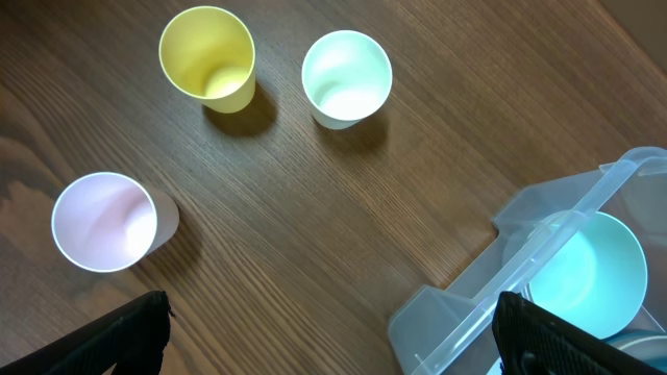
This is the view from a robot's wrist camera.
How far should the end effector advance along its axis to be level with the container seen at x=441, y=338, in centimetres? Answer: 10.2 cm
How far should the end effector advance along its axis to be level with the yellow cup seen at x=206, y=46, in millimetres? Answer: 275 mm
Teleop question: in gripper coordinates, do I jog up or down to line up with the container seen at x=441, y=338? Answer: down
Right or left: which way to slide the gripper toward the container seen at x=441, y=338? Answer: right
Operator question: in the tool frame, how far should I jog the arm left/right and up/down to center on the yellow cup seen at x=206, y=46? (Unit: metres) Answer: 0.121 m to the left, 0.052 m up
